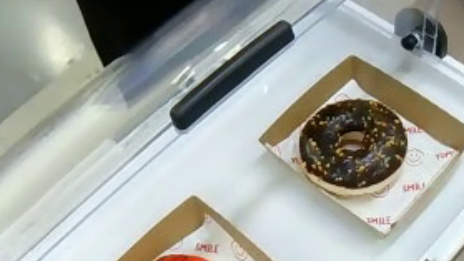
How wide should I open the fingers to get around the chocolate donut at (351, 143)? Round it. To grasp the chocolate donut at (351, 143), the gripper must open about 9 centimeters.
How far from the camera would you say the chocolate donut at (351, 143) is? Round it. As far as I can tell, the chocolate donut at (351, 143) is 51 centimeters from the camera.
